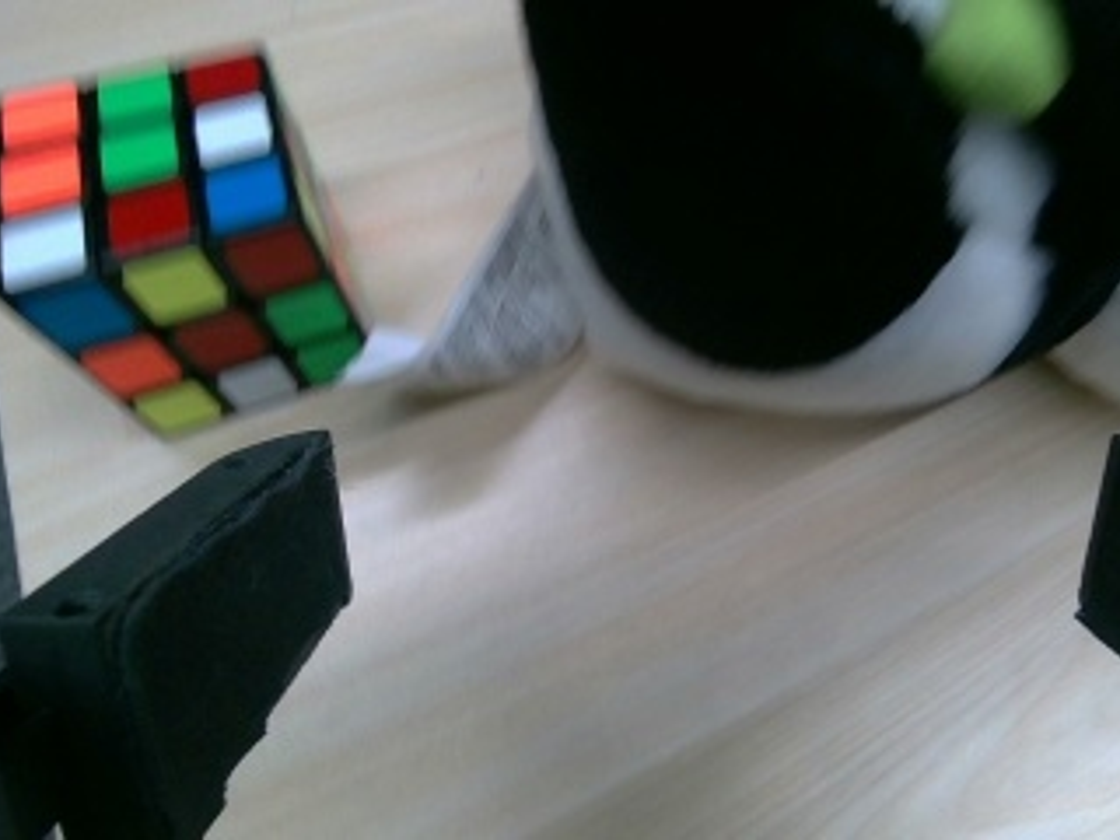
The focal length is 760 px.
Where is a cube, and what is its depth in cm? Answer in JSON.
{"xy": [166, 239], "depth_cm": 14.3}
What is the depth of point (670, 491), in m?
0.18
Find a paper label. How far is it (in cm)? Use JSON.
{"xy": [498, 316], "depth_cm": 17.3}
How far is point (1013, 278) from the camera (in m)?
0.13
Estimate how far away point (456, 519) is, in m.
0.18
